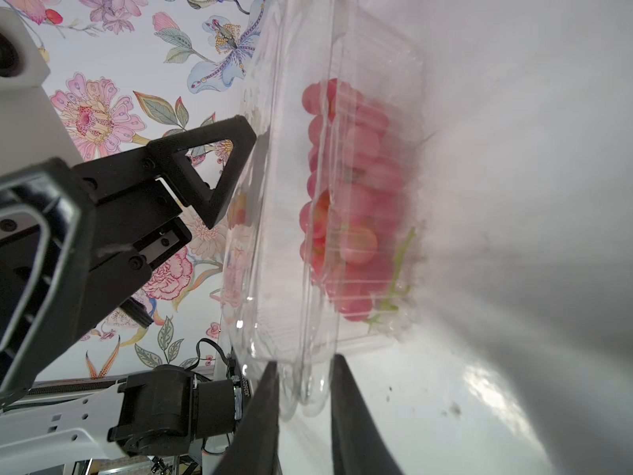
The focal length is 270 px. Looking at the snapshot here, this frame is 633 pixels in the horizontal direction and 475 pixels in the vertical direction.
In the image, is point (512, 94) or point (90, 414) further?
point (90, 414)

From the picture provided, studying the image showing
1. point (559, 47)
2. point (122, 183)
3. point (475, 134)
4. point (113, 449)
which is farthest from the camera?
point (113, 449)

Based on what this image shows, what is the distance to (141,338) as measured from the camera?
63.0 centimetres

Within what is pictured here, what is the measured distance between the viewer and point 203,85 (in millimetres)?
513

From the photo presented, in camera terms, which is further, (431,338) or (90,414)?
(90,414)

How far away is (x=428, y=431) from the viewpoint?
0.115m

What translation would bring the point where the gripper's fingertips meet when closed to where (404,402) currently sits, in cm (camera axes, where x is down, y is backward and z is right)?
(2.3, -3.0, 4.5)

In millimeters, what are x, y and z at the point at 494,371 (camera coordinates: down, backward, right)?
(41, -94, 59)

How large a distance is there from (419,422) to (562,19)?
0.140m

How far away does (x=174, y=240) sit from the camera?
173mm

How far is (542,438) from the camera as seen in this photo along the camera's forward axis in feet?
0.268

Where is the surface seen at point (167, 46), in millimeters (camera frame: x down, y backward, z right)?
(-333, -469, -278)

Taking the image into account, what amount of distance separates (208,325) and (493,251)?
718mm

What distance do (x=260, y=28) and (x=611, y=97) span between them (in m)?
0.604

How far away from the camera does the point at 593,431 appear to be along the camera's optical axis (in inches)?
2.86

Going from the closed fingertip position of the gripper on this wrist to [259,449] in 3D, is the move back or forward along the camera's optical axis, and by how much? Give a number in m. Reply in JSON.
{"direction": "back", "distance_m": 0.033}

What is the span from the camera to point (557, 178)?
0.079 m

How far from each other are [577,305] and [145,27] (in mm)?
645

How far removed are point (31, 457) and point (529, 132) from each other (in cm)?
47.9

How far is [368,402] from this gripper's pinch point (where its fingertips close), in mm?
71

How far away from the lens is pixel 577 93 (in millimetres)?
75

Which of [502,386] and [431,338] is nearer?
[502,386]

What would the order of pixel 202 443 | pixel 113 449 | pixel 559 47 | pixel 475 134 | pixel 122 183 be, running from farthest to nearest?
pixel 202 443
pixel 113 449
pixel 122 183
pixel 475 134
pixel 559 47

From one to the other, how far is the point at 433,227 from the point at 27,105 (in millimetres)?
197

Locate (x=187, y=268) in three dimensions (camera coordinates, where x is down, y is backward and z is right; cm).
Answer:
(6.7, -61.9, -30.9)

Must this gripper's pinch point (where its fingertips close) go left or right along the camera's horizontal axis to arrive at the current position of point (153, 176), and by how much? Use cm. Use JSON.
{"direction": "left", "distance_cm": 9.9}

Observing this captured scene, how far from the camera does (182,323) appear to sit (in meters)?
0.658
